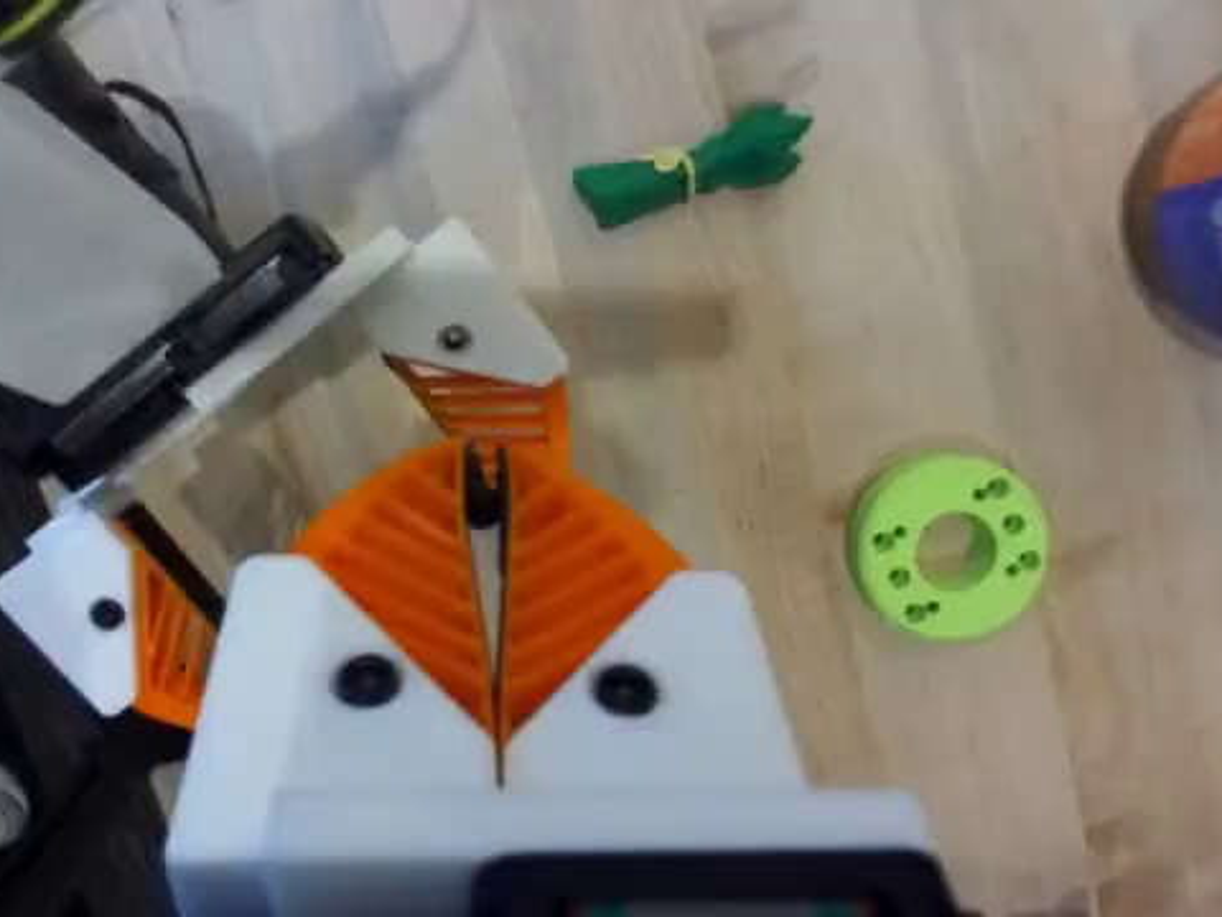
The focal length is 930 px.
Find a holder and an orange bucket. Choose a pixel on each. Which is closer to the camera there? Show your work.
Holder: pixel (961, 610), depth ~ 43.5 cm
Orange bucket: pixel (1215, 205), depth ~ 36.6 cm
Compare the depths: 36.6 < 43.5
Answer: orange bucket
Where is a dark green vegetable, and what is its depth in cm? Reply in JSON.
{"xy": [688, 159], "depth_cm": 40.2}
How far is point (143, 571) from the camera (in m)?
0.274
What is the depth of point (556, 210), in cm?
42.8
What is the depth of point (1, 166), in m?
0.176
